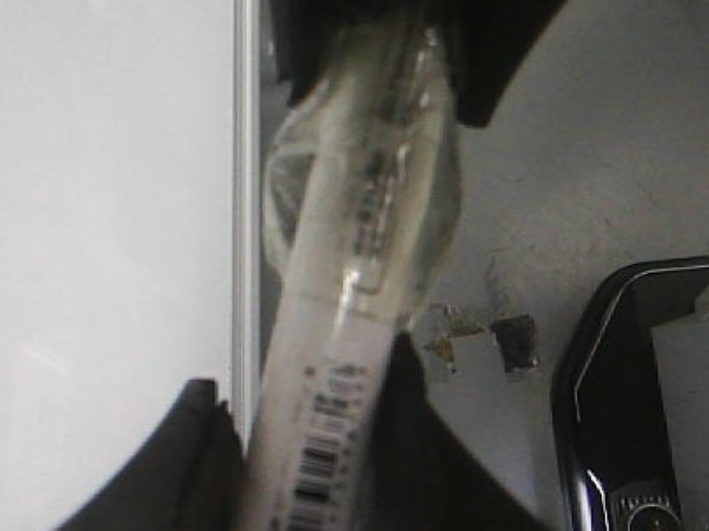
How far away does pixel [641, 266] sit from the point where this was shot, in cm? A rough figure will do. 100 cm
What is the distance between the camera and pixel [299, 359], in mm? 103 mm
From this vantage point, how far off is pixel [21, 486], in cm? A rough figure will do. 32 cm
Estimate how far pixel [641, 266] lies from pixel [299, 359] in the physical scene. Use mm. 952 mm
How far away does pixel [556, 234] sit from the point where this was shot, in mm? 1107 mm
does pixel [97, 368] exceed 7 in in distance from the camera yes
